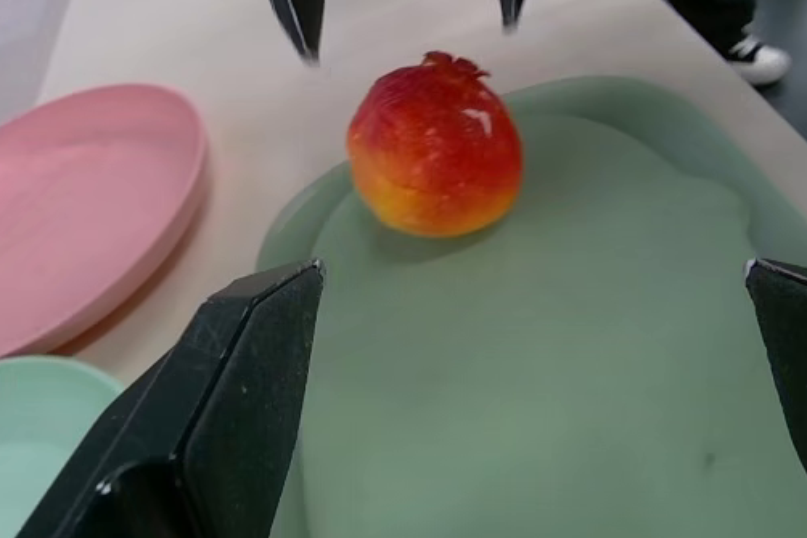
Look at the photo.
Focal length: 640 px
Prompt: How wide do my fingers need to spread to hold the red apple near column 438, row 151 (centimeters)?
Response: approx. 6.1 cm

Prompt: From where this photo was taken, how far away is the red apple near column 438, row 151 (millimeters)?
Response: approx. 223 mm

